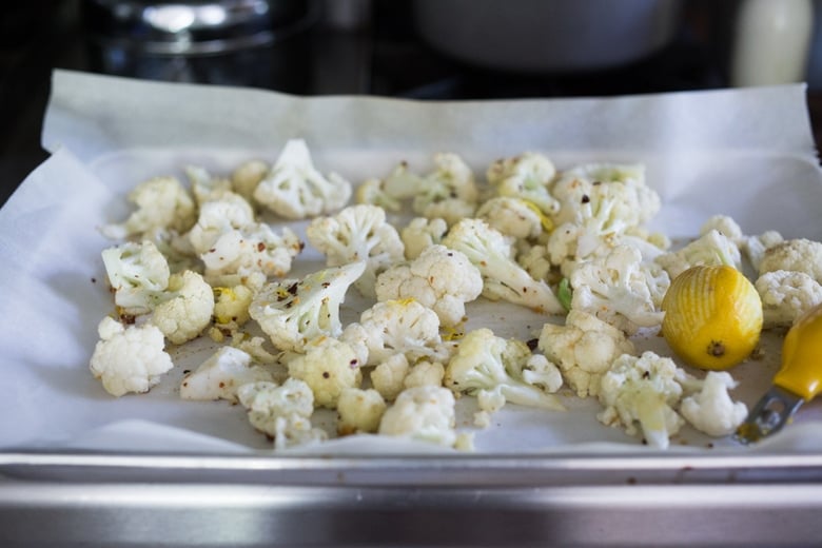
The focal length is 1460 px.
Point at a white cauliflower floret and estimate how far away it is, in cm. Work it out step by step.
Location: (500, 267)
Edges: (453, 226), (560, 313)
Apparent size = √((560 − 453)² + (313 − 226)²) = 138 px
True size ≈ 8.3 cm
Depth = focal length × true size / apparent size = 1460 × 8.3 / 138 = 87.8 cm
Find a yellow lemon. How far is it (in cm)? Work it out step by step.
Location: (711, 316)
Edges: (702, 267), (722, 368)
Apparent size = √((722 − 702)² + (368 − 267)²) = 103 px
True size ≈ 5.6 cm
Depth = focal length × true size / apparent size = 1460 × 5.6 / 103 = 79.4 cm
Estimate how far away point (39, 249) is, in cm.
88.2
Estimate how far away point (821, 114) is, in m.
1.134
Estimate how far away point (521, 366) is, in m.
0.811
